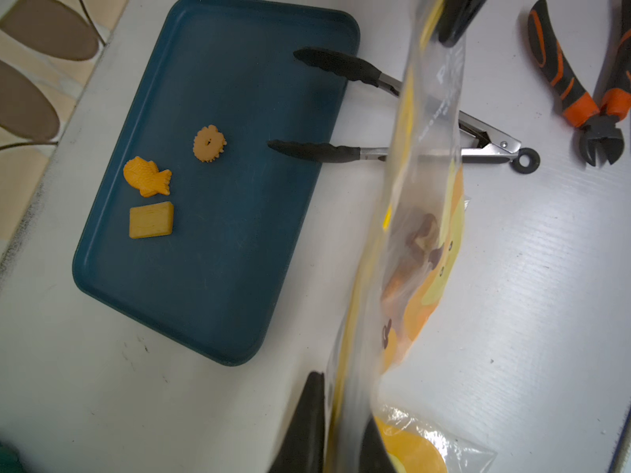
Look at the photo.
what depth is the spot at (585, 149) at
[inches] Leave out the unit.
8
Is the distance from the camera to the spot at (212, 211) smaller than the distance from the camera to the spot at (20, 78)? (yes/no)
yes
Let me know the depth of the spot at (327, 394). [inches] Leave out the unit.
4
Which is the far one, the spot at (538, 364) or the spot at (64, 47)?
spot at (64, 47)
